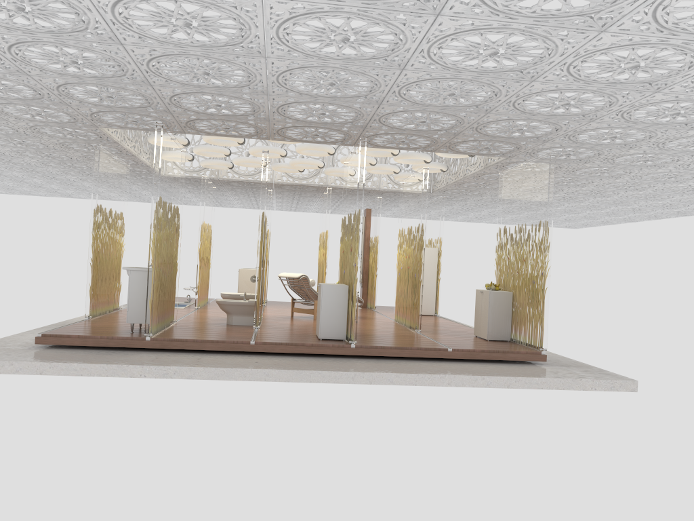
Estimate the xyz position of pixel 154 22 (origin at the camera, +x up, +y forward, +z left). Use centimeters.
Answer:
(184, 465, 149)

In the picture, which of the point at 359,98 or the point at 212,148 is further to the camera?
the point at 212,148

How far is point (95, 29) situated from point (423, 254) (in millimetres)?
5881

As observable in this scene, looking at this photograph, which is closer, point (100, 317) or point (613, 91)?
point (613, 91)

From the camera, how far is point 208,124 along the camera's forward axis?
8104mm

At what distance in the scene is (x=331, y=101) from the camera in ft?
21.8

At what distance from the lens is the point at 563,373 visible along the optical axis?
719cm

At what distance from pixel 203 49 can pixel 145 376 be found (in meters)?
3.35

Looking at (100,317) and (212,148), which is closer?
(100,317)

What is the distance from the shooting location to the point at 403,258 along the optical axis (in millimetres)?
10609

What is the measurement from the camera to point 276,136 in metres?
8.61

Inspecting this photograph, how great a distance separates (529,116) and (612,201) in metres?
8.24

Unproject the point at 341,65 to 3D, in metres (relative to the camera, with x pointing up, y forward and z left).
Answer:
(1.76, 5.44, 0.05)

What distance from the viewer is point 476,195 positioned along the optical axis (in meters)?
14.1

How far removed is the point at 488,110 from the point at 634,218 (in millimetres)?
12648

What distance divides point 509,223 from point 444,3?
5458mm

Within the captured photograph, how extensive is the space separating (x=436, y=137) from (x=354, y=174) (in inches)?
48.9

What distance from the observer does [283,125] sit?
26.1 ft

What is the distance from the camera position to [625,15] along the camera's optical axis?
13.5 feet

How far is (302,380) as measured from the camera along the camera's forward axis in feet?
21.3

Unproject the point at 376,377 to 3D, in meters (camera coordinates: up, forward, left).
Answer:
(-1.28, 6.59, -0.32)

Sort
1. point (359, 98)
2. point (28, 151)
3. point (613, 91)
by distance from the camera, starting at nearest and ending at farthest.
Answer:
point (613, 91) < point (359, 98) < point (28, 151)

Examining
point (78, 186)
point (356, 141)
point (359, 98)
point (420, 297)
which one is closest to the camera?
point (359, 98)
